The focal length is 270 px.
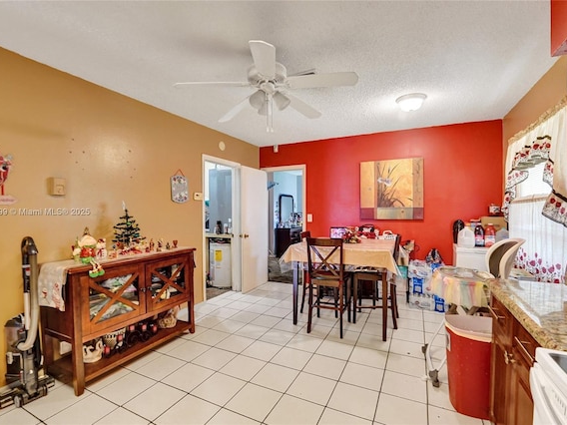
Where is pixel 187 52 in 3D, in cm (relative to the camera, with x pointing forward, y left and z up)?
(204, 72, 120)

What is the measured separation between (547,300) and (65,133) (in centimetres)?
345

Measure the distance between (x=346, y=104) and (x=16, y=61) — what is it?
9.53ft

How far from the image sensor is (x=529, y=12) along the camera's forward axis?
5.39ft

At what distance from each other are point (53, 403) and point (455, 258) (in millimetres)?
4222

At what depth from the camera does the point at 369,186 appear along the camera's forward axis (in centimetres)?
429

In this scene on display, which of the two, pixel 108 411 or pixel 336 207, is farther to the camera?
pixel 336 207

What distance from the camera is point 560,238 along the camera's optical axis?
207cm

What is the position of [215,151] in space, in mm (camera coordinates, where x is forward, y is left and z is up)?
(4031, 1013, 909)

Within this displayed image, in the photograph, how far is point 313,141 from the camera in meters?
4.70

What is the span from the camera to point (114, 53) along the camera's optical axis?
206cm

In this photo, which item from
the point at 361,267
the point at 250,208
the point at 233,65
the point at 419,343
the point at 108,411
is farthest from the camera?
the point at 250,208

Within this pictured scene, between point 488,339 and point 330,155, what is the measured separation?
343 centimetres

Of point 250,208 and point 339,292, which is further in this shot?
point 250,208

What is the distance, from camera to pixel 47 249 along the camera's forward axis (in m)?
2.19

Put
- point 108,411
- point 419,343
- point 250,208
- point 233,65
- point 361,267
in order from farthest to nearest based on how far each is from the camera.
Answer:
point 250,208 > point 361,267 > point 419,343 > point 233,65 > point 108,411

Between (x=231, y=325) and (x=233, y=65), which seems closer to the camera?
(x=233, y=65)

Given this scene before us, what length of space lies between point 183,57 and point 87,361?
252 cm

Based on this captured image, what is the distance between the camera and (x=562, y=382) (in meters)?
0.71

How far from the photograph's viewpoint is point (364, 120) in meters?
3.64

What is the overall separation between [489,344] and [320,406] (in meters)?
1.13

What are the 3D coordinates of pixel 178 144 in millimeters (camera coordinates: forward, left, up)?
(3435, 1330, 864)

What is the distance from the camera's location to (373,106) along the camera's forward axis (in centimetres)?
315
